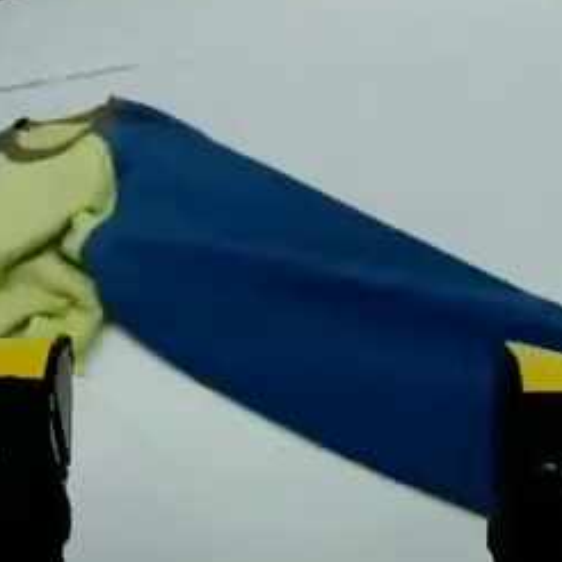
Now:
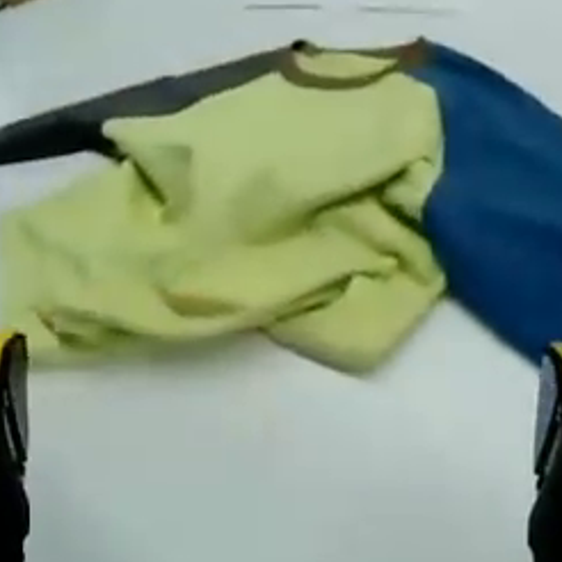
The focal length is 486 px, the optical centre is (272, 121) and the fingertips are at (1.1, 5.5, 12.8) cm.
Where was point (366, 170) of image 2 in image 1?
[41, 227]
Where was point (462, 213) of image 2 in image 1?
[108, 250]
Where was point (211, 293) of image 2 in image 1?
out of view
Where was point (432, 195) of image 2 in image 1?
[90, 239]
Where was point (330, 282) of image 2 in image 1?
[16, 324]
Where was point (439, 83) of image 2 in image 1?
[118, 138]
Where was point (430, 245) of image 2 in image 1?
[92, 282]
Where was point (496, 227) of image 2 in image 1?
[132, 256]
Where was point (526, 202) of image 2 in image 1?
[175, 230]
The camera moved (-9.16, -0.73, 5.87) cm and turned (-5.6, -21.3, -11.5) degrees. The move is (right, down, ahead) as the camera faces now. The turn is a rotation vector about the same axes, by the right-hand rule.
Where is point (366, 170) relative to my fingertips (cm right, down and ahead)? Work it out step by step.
In image 1: (41, 227)
Lens distortion: too large to triangulate
Estimated depth ≈ 25.6 cm
Right of the camera = (x - centre x) * depth / focal length = (366 - 272) * 25.6 / 486 = 5.0 cm
Down from the camera = (y - centre y) * depth / focal length = (170 - 121) * 25.6 / 486 = 2.6 cm
From the fingertips = (right, down, depth) - fingertips = (5.0, 2.6, 25.6) - (1.1, 5.5, 12.8) = (3.9, -2.9, 12.8) cm
Would the fingertips close on that exact spot? no
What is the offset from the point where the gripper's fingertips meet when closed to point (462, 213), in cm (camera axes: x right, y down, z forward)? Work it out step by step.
In image 1: (108, 250)
Lens distortion: too large to triangulate
Estimated depth ≈ 22.2 cm
Right of the camera ≈ 9.3 cm
Down from the camera ≈ 4.5 cm
From the fingertips = (right, down, depth) - fingertips = (9.3, 4.5, 22.2) - (1.1, 5.5, 12.8) = (8.2, -1.0, 9.4) cm
Would the fingertips close on that exact spot? no
